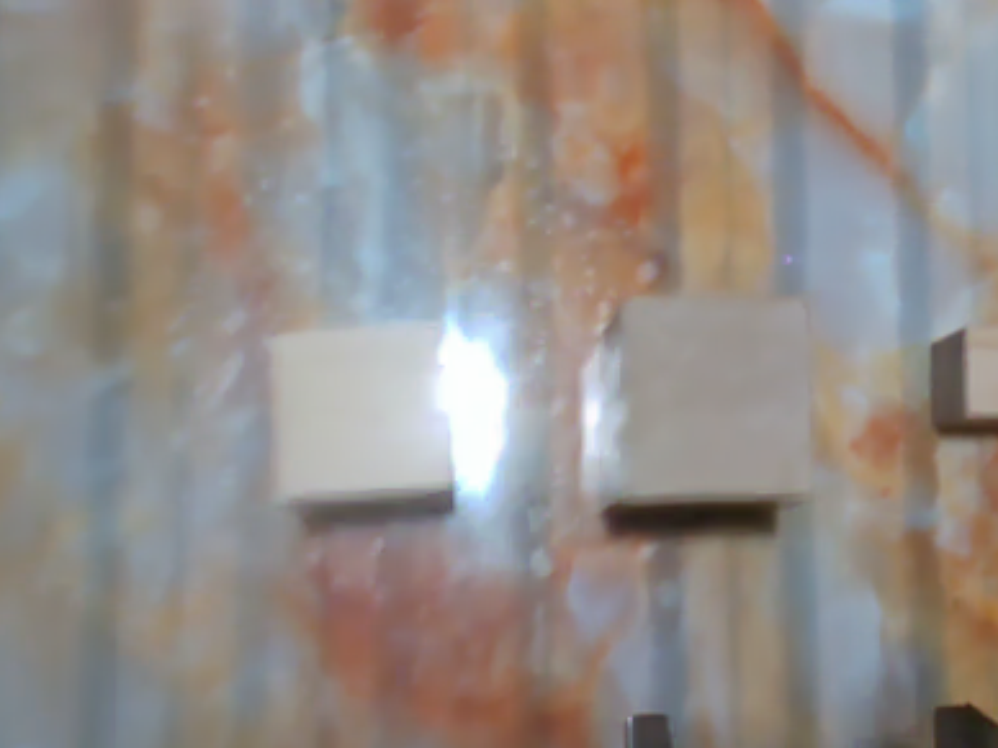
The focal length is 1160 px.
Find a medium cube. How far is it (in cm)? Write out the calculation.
Pixel: (361, 417)
Edge pixels: (358, 328), (363, 505)
Span in the image = √((363 - 358)² + (505 - 328)²) = 177 px
Actual span ≈ 5.2 cm
Distance = focal length × actual span / span in the image = 1160 × 5.2 / 177 = 34.1 cm
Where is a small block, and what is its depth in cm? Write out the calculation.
Pixel: (994, 379)
Edge pixels: (992, 327), (992, 433)
Span in the image = 433 - 327 = 106 px
Actual span ≈ 3.6 cm
Distance = focal length × actual span / span in the image = 1160 × 3.6 / 106 = 39.4 cm
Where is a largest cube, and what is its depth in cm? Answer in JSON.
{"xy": [708, 404], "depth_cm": 33.6}
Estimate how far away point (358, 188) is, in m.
0.39
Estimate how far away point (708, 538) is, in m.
0.39
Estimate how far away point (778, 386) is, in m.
0.34
